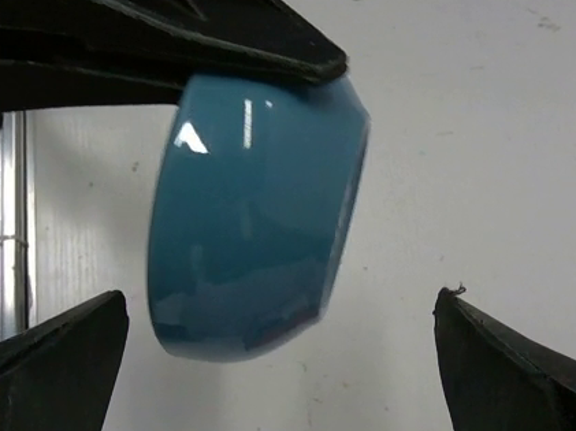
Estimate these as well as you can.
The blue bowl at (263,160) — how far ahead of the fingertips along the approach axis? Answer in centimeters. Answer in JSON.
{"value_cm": 1.8}
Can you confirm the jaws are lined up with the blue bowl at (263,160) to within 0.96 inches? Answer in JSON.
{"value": false}
